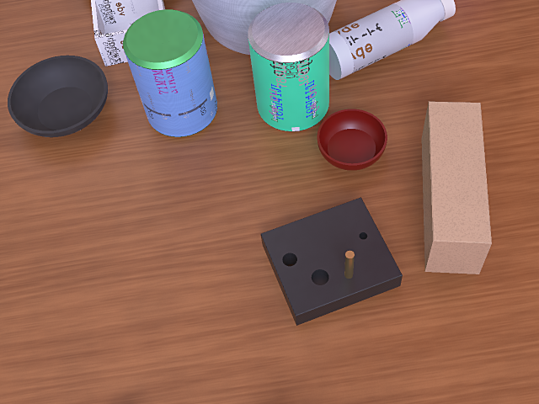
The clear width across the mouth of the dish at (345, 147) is 6.3 centimeters.
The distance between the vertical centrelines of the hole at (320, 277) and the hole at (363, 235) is 5.5 centimeters.
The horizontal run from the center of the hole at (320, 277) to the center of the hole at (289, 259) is 3.1 centimeters.
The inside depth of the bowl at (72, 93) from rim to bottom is 2.5 centimeters.
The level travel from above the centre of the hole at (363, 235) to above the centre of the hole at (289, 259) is 6.8 centimeters.
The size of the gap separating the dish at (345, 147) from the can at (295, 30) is 1.1 centimeters.
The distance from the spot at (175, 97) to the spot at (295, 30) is 12.7 centimeters.
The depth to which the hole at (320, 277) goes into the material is 1.0 centimeters.
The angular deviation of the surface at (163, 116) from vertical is 0°.
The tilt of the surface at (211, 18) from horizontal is 80°.
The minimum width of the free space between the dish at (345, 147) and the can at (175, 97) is 11.1 centimeters.
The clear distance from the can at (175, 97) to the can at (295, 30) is 4.1 centimeters.
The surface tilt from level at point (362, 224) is 0°.
